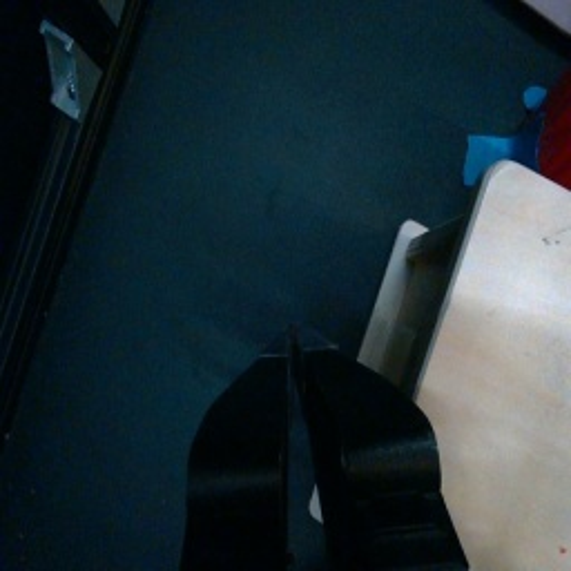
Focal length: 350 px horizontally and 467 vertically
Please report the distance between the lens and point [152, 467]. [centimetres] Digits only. 28.1
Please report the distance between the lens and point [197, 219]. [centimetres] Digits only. 27.8
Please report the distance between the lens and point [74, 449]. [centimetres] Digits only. 28.4
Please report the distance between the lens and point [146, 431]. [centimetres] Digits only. 28.1
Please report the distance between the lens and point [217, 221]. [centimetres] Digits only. 27.8
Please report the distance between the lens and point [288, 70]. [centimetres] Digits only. 27.6
